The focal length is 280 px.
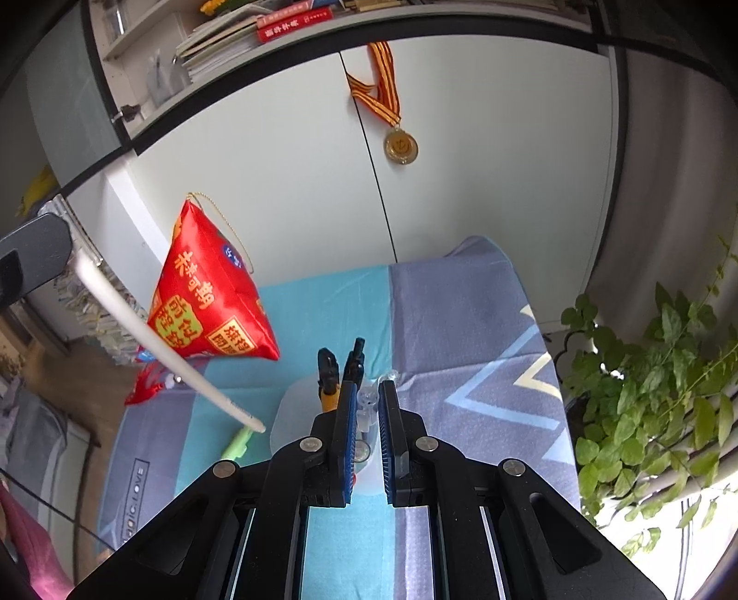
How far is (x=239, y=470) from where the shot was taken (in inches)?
2.60

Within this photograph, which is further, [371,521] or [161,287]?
[161,287]

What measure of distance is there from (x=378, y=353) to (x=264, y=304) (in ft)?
0.659

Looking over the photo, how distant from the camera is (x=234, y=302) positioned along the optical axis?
29.0 cm

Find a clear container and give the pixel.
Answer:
(295, 416)

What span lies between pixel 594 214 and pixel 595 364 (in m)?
0.361

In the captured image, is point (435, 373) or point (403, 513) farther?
point (435, 373)

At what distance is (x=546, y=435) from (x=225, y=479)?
23.6cm

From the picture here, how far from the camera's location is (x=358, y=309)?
0.344 m

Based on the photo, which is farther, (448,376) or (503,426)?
(448,376)

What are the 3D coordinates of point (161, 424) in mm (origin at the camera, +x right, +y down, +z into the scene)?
(-278, 148, 290)

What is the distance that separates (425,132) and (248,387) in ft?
1.560

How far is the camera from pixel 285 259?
24.94 inches

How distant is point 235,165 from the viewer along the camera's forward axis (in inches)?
17.89

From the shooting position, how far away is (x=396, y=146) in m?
0.421

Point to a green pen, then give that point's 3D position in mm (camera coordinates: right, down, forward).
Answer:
(235, 446), at (-133, 133, 246)

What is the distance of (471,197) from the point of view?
49.6 centimetres

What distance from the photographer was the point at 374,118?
0.395 metres

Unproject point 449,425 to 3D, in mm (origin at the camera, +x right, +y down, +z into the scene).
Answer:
(72, 94, 224)
